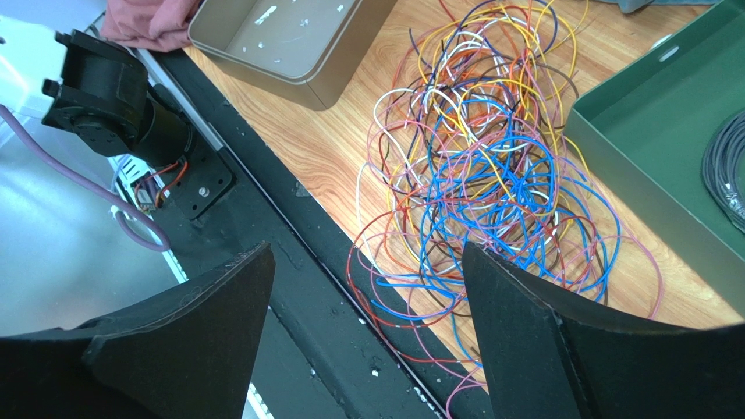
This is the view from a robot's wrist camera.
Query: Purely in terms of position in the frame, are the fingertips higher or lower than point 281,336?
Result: Higher.
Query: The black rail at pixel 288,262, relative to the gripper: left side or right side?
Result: Left.
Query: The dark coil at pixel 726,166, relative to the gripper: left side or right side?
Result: Right.
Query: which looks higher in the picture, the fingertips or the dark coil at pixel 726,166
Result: The dark coil at pixel 726,166.
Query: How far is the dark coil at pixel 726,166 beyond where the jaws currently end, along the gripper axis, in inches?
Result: 4.7 inches.
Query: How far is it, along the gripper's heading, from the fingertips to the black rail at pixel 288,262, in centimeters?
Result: 11.2 centimeters.
